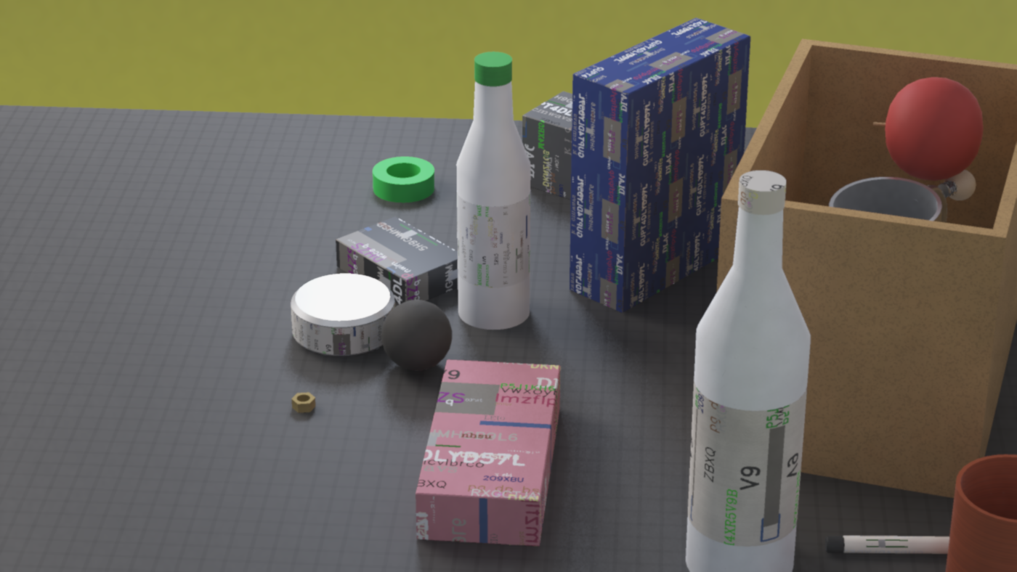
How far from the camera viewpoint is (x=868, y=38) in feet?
15.299

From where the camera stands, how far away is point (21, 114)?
2.272 meters

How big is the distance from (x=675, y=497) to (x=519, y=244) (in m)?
0.288

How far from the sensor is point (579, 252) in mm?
1937

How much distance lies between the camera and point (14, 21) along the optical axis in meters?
4.737

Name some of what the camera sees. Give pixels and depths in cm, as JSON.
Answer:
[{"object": "bottle", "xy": [749, 401], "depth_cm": 151.4}, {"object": "nut", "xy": [303, 402], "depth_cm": 179.1}]

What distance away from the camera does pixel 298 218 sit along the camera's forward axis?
6.821 feet

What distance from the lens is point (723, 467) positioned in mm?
1545

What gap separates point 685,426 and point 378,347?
0.267 meters

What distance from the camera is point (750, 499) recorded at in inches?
61.11

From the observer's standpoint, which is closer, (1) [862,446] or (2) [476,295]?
(1) [862,446]

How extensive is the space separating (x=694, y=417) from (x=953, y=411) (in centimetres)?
22.0

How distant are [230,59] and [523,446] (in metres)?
2.997

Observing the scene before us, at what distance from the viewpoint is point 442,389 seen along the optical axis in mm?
1747

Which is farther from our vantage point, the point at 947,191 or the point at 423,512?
the point at 947,191

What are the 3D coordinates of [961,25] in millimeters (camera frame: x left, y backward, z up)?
(-932, -4723, 537)

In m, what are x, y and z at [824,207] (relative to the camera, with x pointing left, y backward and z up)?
(-0.223, -1.619, 0.055)

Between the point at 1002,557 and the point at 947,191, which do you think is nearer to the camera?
the point at 1002,557
